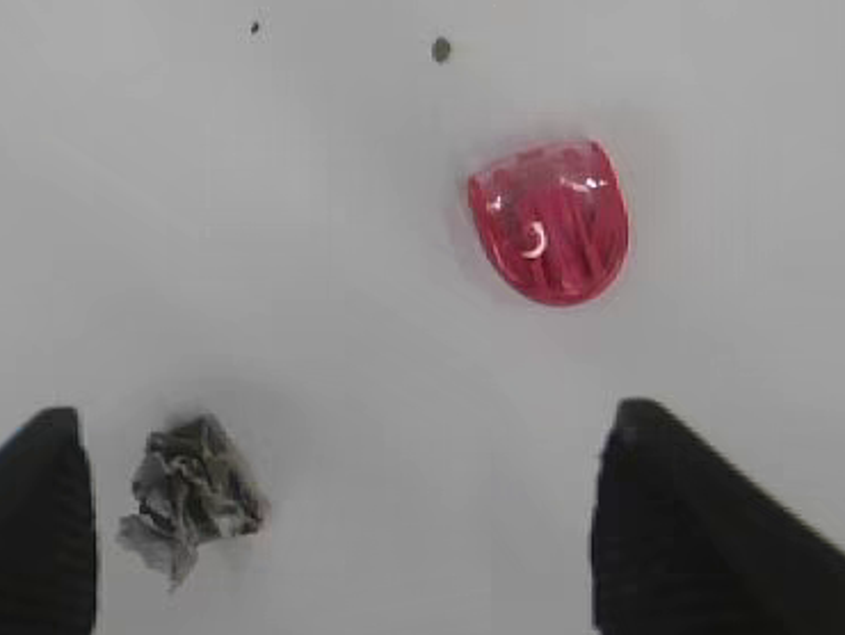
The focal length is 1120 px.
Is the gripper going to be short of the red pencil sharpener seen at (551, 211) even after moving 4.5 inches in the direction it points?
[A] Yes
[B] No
[A]
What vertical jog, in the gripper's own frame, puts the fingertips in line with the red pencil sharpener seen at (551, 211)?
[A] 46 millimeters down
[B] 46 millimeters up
[A]
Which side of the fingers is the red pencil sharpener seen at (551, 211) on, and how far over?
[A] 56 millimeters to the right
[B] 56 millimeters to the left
[A]
